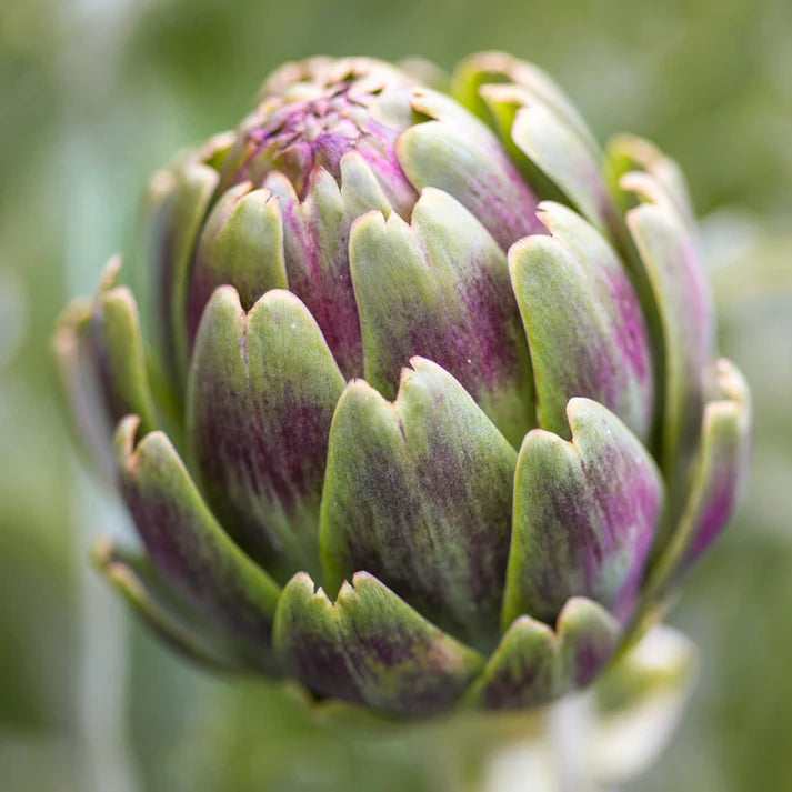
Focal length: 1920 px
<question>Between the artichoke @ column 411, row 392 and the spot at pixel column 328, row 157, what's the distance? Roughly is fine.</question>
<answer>Approximately 34 mm.</answer>
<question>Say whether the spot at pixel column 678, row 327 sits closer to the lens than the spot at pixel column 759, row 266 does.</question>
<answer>yep</answer>
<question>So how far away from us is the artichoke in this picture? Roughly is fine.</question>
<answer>I'd estimate 235 mm.</answer>
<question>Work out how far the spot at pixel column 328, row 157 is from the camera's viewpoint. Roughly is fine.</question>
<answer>Roughly 248 mm.</answer>
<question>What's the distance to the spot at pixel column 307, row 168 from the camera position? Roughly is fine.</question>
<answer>About 248 mm.</answer>
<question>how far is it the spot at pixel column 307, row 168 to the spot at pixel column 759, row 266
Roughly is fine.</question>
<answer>Around 104 mm, point to point.</answer>
